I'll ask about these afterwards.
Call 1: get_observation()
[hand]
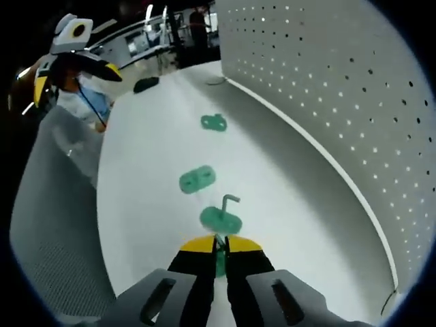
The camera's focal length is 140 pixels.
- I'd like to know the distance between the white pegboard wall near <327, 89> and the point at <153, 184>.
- Close to 26.8 cm.
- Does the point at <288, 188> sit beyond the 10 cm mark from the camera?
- yes
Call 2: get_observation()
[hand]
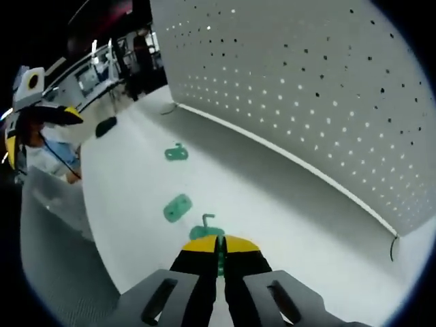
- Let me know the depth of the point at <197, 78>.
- Depth: 25.9 cm.
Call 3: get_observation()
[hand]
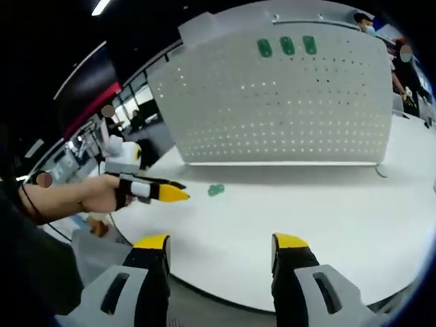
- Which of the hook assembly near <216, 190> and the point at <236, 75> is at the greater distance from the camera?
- The hook assembly near <216, 190>.
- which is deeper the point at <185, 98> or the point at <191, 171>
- The point at <191, 171>.
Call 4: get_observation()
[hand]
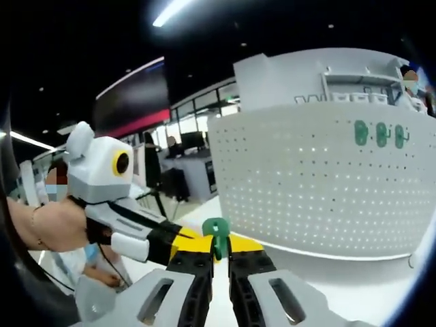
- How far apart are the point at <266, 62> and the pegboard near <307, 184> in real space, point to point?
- Close to 290.5 cm.
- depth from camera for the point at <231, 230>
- The depth is 45.5 cm.
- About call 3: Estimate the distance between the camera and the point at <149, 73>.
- 333.3 cm, roughly.
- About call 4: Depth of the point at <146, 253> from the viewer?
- Close to 8.8 cm.
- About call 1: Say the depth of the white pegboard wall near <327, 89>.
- Close to 12.8 cm.
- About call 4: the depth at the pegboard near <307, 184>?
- That's 26.0 cm.
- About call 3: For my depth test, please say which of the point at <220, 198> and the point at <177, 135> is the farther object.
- The point at <177, 135> is further away.
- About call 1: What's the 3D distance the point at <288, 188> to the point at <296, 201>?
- It's about 2.0 cm.
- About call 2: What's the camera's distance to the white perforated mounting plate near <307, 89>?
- I'd estimate 13.8 cm.
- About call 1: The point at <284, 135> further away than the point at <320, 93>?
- yes
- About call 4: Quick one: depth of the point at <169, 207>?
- Roughly 246.2 cm from the viewpoint.
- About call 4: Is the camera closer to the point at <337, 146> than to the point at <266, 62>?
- yes
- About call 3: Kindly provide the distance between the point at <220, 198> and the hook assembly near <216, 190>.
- Roughly 2.5 cm.
